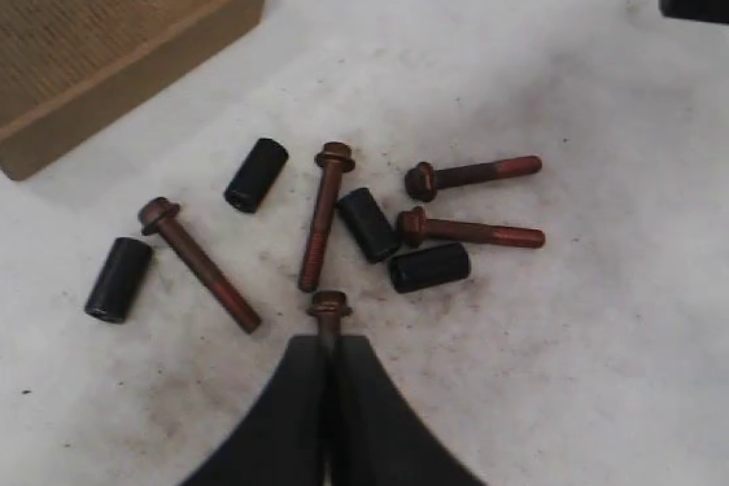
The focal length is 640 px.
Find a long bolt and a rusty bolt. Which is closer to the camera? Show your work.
Long bolt: pixel (330, 309), depth ~ 27.7 cm
Rusty bolt: pixel (424, 180), depth ~ 30.9 cm
Comparison: 27.7 < 30.9
Closer: long bolt
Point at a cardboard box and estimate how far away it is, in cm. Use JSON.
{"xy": [42, 27], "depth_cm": 32.4}
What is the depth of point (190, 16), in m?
0.297
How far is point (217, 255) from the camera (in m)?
0.293
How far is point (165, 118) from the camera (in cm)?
31.7
